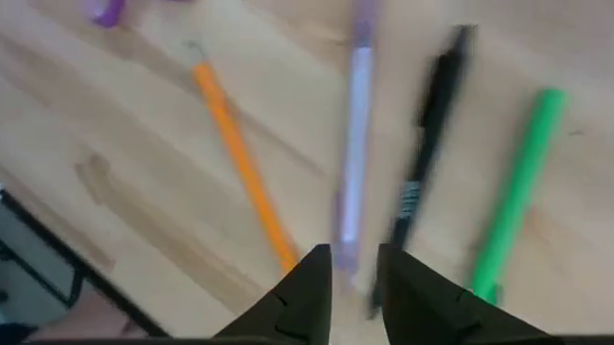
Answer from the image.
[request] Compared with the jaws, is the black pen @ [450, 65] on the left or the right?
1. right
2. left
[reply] 1
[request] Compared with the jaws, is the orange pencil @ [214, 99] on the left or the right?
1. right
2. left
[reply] 2
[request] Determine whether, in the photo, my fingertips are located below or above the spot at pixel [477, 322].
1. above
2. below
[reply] 1
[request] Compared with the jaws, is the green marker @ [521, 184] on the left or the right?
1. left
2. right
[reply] 2
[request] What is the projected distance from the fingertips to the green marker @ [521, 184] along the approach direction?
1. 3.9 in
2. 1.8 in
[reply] 2
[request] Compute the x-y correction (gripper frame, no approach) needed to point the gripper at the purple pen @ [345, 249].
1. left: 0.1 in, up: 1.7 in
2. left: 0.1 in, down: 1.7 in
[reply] 2
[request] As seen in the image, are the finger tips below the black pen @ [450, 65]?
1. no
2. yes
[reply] 2
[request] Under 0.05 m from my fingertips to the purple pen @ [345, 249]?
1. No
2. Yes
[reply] 1
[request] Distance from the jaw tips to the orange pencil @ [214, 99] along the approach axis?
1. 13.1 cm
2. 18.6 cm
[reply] 1
